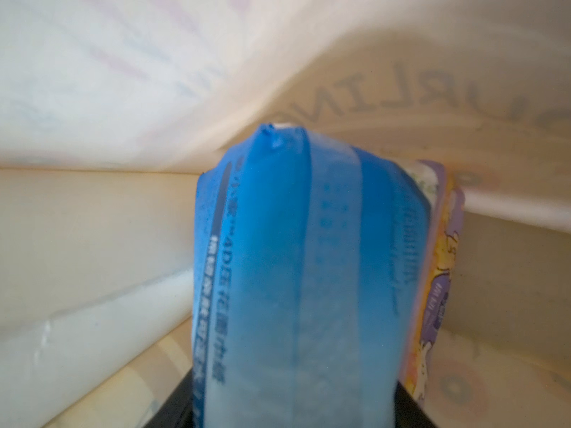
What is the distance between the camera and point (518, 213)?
Roughly 5.6 inches
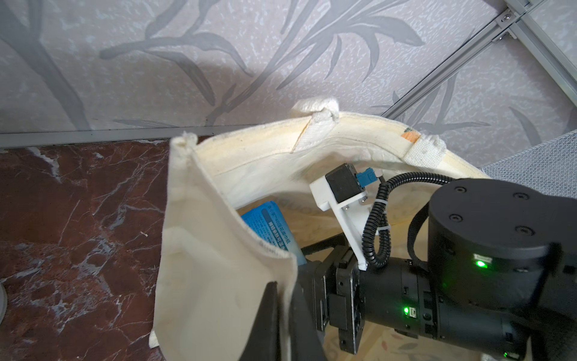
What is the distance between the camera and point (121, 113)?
Roughly 13.6 inches
